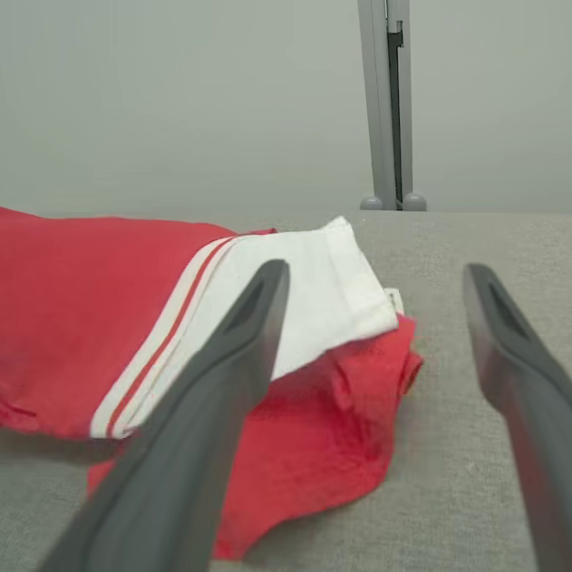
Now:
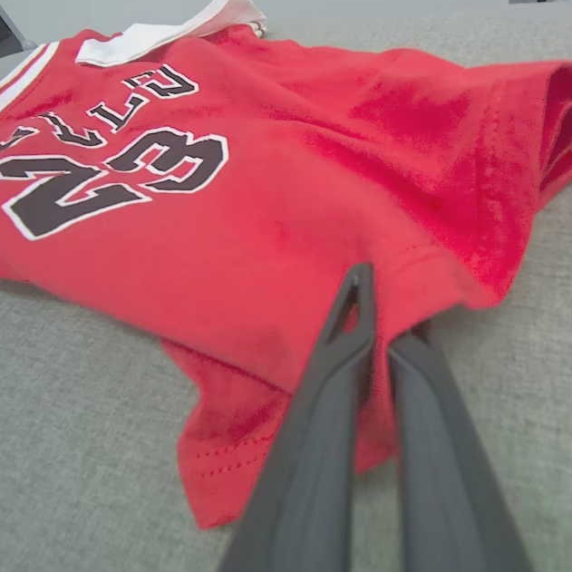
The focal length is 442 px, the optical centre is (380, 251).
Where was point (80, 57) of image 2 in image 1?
hidden
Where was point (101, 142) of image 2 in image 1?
hidden
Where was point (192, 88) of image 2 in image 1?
hidden
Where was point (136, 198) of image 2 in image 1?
hidden
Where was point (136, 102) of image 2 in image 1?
hidden
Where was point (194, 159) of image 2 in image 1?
hidden
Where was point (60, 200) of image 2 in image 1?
out of view
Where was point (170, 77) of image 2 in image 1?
hidden
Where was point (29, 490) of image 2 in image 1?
out of view
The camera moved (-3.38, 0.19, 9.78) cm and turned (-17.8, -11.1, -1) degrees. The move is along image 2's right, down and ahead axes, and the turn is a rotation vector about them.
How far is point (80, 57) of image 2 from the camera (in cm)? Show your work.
In image 1: hidden, so can't triangulate
Depth by eye ≈ 30.7 cm
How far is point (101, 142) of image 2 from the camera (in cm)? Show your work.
In image 1: hidden, so can't triangulate
Depth by eye ≈ 22.4 cm
